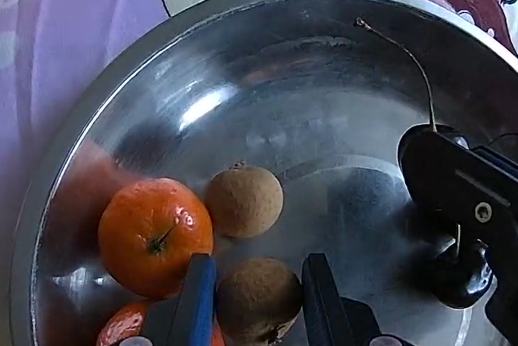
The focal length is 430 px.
The small brown fruit at pixel <261, 293> measures 0.03 metres across.
Looking through the camera, the bowl at pixel <261, 75> is about 0.16 metres away.
Between the bowl at pixel <261, 75> and the small brown fruit at pixel <261, 293>, the distance is 0.08 metres.
